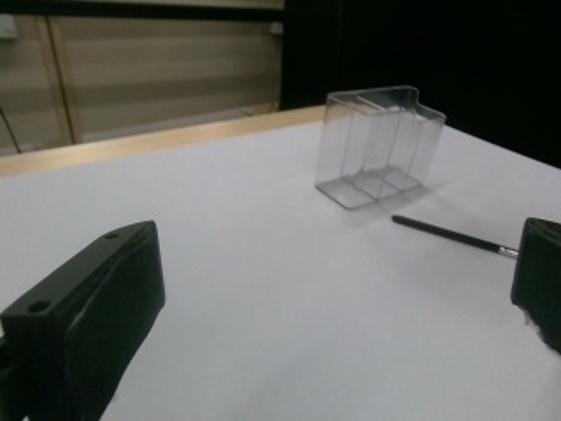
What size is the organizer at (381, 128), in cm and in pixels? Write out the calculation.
Real span ≈ 12.4 cm
Opposite edges: (372, 201), (389, 88)
Span in pixels = sqrt((389 - 372)^2 + (201 - 88)^2) = 114 px
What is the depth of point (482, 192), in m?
0.455
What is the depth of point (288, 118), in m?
0.650
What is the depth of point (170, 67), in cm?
148.8
